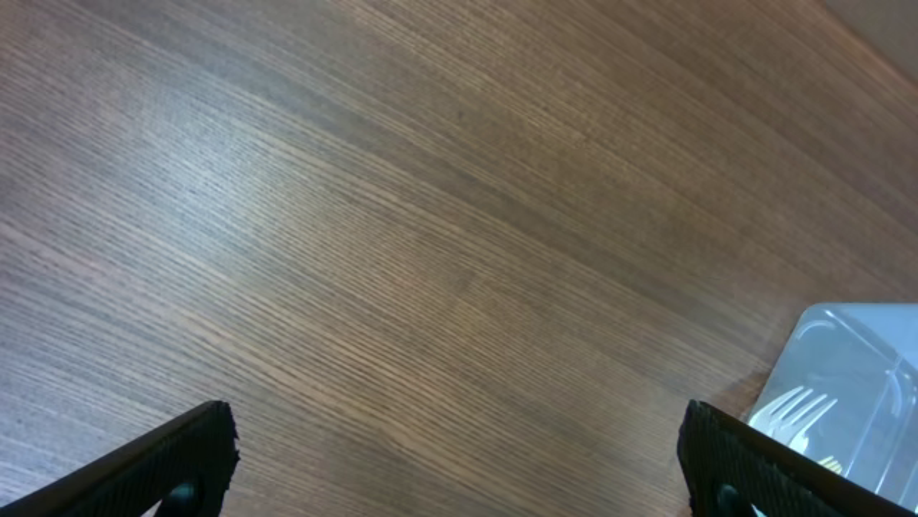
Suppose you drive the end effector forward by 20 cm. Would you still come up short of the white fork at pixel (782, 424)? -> no
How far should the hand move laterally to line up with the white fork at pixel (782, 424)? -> right by 20.4 cm
